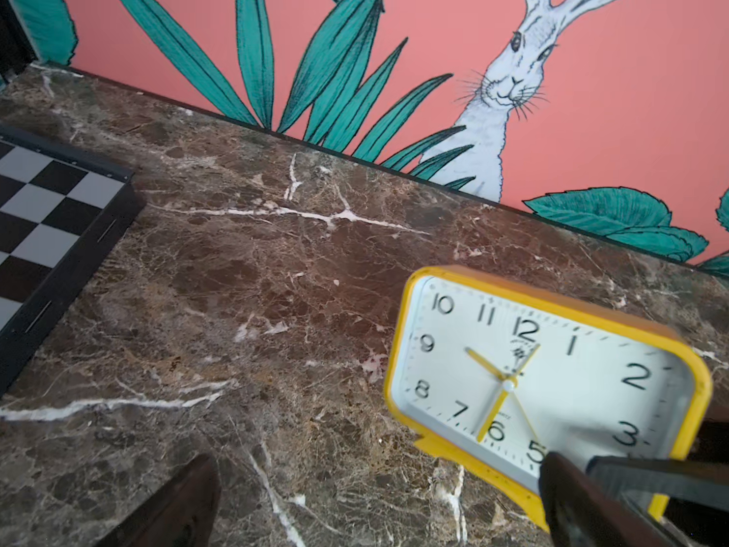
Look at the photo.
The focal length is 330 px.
So if I just push forward from here, do I pass within 4.8 centimetres of the yellow clock seen at (523, 372)?

no

Ignoring left-right and up-down, how far ahead of the fingers along the tool axis is the yellow clock seen at (523, 372)?

around 7.6 centimetres

